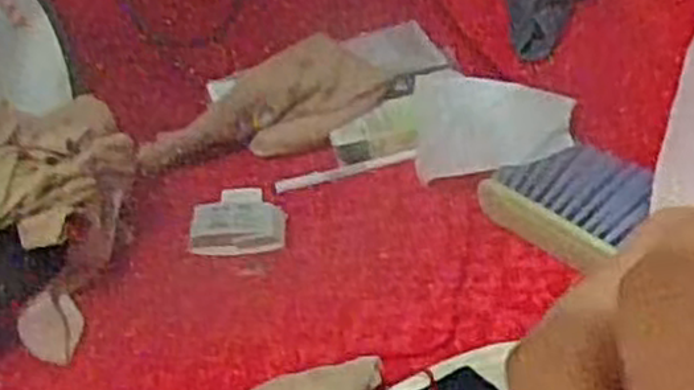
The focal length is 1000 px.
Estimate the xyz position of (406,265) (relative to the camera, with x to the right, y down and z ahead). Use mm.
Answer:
(43, 51, 723)

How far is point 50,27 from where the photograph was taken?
2.739ft

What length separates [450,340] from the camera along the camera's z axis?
64.8cm

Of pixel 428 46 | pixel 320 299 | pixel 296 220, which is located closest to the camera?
pixel 320 299

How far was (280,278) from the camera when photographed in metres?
0.712

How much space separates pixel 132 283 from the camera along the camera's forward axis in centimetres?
71.9

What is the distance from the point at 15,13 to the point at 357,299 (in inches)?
14.89

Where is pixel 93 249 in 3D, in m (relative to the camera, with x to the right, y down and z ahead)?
(-0.179, 0.038, 0.704)

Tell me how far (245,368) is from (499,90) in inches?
12.06

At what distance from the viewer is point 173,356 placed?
0.657m

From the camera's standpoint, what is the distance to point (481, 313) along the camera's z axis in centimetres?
66.5

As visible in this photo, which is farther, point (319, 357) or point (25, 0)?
point (25, 0)

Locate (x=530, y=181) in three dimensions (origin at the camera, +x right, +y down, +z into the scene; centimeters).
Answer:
(13.5, -1.0, 73.1)

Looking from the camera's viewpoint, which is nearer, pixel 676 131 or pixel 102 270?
pixel 676 131

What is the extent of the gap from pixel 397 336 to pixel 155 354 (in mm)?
162

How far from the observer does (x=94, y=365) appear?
0.658m

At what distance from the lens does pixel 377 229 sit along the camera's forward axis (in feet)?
2.493

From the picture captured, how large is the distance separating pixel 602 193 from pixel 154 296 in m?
0.324

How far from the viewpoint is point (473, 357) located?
22.02 inches

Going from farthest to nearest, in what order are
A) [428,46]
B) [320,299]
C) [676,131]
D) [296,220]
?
[428,46], [296,220], [320,299], [676,131]

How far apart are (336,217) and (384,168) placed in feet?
0.251

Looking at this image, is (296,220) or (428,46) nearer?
(296,220)

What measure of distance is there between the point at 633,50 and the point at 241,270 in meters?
0.346
